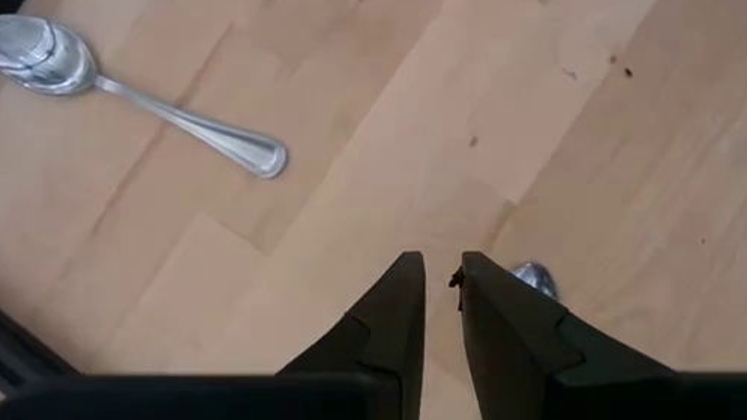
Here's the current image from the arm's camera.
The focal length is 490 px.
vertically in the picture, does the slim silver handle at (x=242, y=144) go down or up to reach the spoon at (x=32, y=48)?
Up
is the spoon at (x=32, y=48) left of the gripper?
Yes
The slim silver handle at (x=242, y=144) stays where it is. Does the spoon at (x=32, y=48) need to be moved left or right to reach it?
Right
